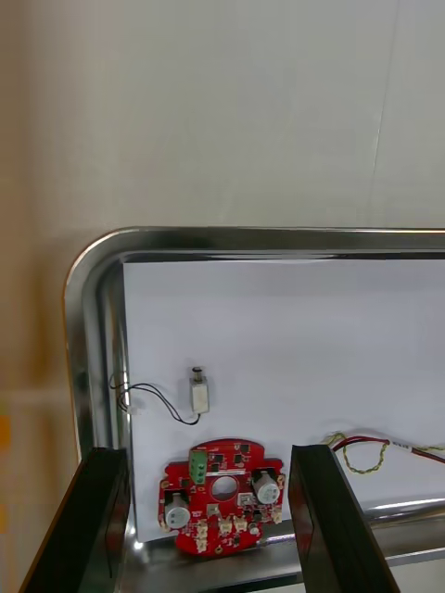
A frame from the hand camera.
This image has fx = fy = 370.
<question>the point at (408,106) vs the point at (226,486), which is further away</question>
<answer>I'd go with the point at (226,486).</answer>
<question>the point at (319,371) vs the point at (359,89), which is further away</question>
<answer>I'd go with the point at (319,371).</answer>
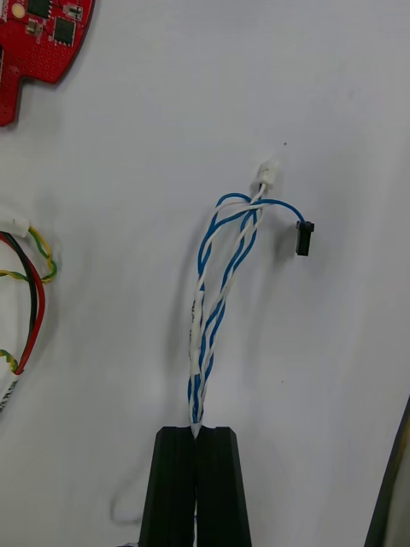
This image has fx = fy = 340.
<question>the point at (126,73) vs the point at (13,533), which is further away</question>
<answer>I'd go with the point at (13,533).</answer>
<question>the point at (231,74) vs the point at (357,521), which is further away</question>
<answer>I'd go with the point at (357,521).</answer>
